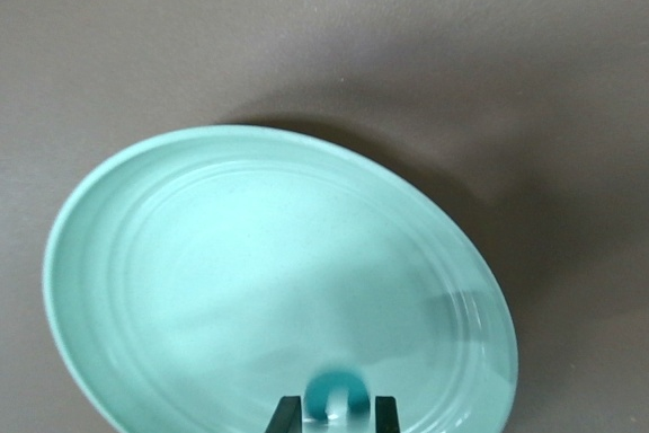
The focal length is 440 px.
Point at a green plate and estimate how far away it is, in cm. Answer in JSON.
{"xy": [227, 286], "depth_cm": 18.7}
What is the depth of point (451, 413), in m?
0.192
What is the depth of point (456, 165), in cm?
15.5
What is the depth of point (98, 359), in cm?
20.1
